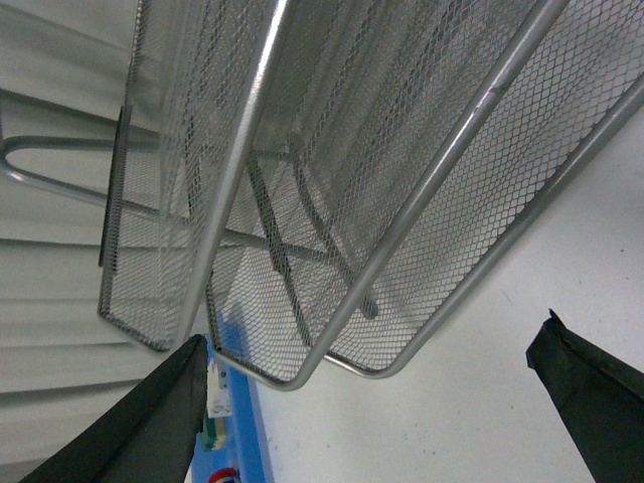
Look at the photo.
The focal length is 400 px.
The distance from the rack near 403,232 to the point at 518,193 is 9 cm.
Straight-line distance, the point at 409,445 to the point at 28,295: 51 cm.
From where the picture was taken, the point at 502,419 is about 21 cm away.
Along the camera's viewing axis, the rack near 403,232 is 14 cm out.
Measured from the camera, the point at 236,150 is 13 cm away.
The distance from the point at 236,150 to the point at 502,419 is 19 cm.
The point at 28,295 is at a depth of 52 cm.
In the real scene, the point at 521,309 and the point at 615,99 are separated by 10 cm, point to point.
